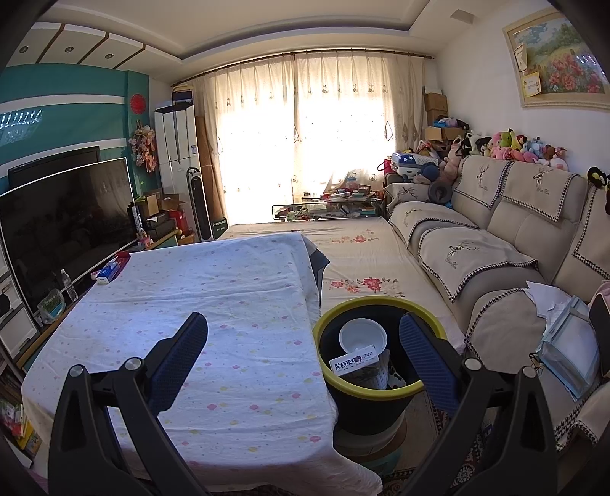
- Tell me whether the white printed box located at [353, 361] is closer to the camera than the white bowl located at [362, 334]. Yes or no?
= yes
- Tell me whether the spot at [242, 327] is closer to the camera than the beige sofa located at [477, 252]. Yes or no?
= yes
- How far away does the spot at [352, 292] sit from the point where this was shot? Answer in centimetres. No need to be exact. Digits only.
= 129
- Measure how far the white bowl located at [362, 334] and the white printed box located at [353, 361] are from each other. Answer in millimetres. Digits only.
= 121
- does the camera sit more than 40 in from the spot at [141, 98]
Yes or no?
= yes
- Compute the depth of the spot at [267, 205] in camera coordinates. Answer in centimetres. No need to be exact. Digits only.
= 306
